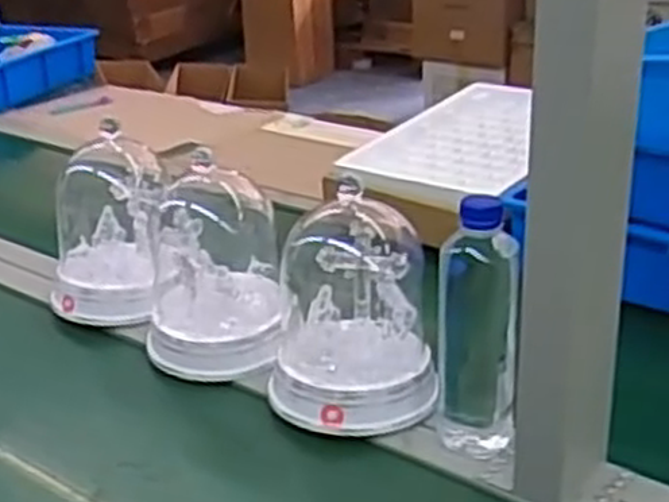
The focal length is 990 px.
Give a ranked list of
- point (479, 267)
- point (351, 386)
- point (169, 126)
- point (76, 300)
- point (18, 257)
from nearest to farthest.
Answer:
point (479, 267) < point (351, 386) < point (76, 300) < point (18, 257) < point (169, 126)

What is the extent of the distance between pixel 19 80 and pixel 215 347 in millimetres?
1210

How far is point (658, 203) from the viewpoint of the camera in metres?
0.994

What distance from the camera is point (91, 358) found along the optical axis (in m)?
1.110

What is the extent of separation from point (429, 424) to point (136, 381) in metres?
0.376

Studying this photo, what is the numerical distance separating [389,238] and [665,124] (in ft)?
1.007

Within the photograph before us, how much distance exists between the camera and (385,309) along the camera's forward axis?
0.891m

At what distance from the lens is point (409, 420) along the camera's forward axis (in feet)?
2.810

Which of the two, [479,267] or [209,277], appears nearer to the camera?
[479,267]

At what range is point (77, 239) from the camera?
3.522ft

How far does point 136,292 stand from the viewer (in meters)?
1.044

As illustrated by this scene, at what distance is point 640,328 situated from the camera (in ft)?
3.554

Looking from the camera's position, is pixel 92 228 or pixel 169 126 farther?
pixel 169 126

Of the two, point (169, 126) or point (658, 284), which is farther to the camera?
point (169, 126)

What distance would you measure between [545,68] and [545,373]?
21.8 cm

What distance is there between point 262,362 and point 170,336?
96 mm

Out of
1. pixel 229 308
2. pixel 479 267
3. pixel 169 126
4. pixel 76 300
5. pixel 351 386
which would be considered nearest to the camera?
pixel 479 267

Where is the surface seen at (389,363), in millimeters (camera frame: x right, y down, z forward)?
(48, 100, 879)

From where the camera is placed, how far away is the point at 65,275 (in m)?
1.073

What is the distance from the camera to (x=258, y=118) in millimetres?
1782

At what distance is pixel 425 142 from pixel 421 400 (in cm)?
59.8

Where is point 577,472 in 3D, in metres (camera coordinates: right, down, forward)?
(0.185, 0.169, 0.757)

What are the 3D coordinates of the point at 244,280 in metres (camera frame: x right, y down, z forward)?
(-0.089, 0.029, 0.979)
